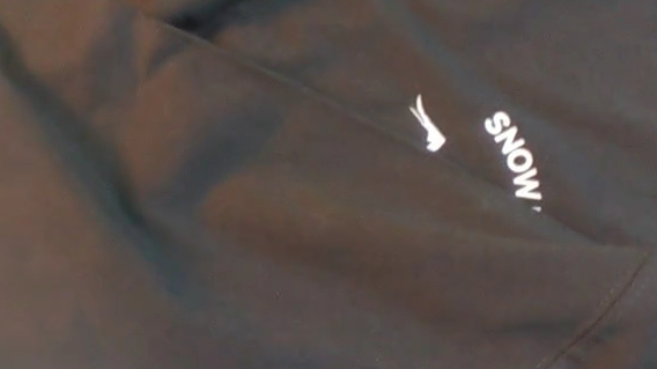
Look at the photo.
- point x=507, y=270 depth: 0.360 meters
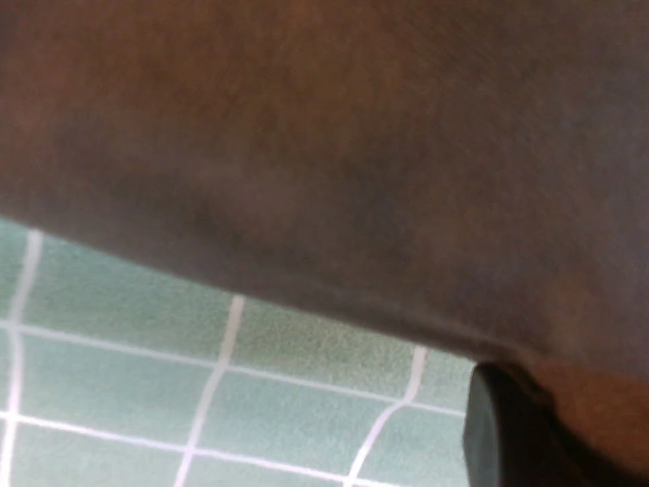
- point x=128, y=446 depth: 0.156 meters
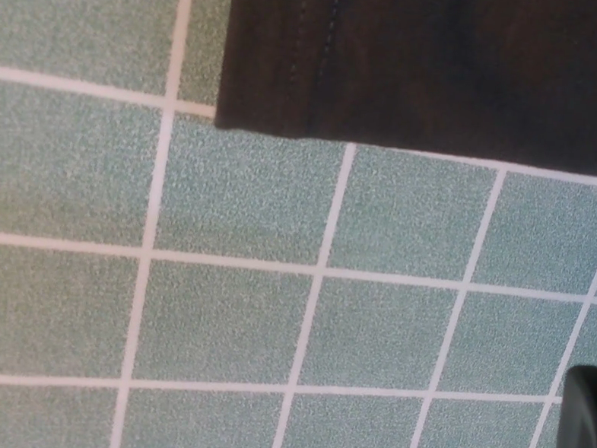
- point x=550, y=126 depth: 0.192 meters
